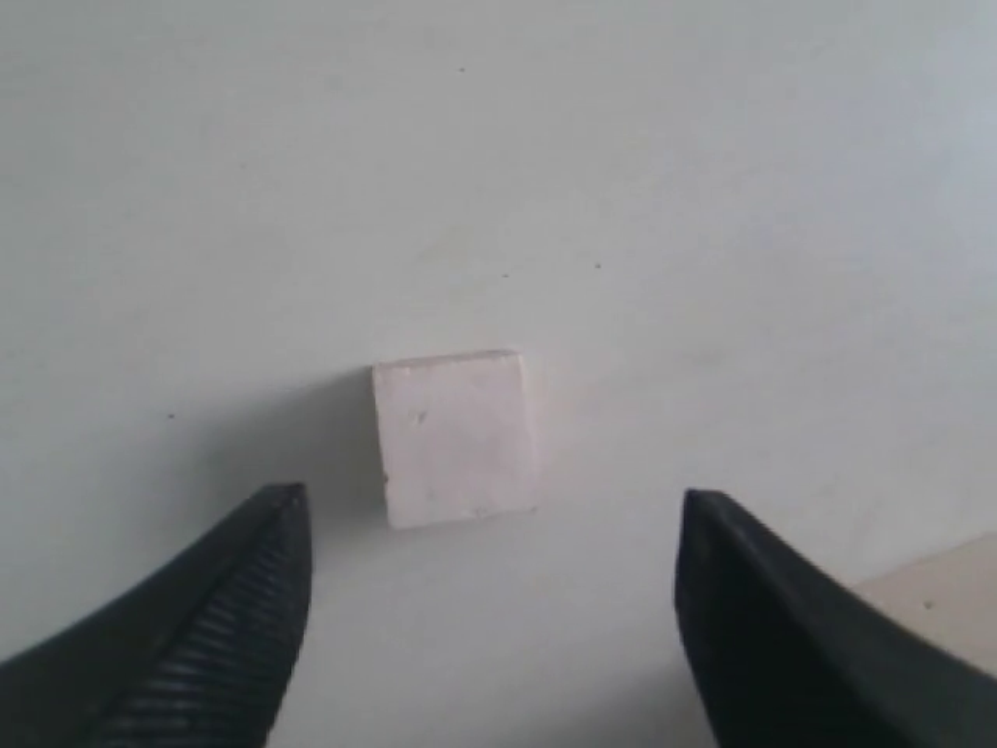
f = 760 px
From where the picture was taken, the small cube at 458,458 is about 19.3 cm away.
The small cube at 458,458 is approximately 3.8 cm in width.
